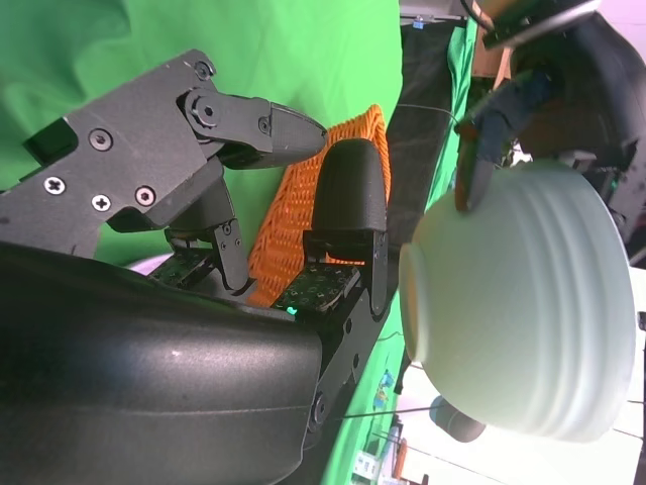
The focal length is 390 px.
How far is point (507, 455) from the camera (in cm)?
169.9
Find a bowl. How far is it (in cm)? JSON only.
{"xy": [515, 304], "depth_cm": 20.6}
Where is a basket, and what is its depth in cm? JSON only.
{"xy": [304, 202], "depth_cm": 38.1}
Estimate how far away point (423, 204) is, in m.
1.024
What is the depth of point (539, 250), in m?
0.199
